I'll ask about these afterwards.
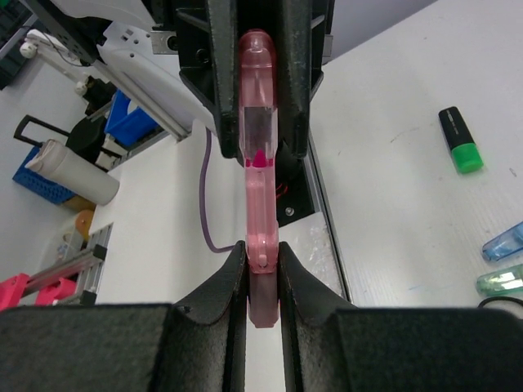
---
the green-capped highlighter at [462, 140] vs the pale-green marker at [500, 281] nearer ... pale-green marker
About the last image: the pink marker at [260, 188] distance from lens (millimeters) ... 108
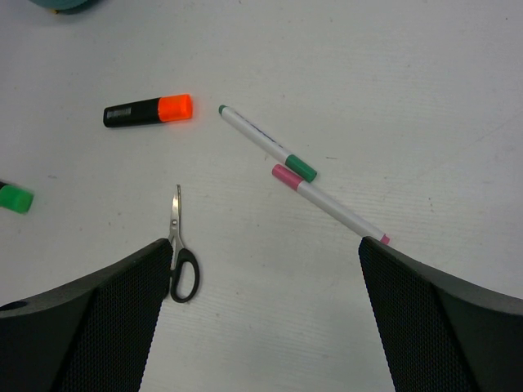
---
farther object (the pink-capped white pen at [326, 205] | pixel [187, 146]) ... pixel [187, 146]
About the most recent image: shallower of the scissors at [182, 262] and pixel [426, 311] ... pixel [426, 311]
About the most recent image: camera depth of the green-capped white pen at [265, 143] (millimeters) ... 315
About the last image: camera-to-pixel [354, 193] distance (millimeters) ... 293
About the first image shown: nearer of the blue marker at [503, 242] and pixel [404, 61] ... blue marker at [503, 242]
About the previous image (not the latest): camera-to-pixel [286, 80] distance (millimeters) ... 77
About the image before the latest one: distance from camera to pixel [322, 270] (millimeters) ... 418
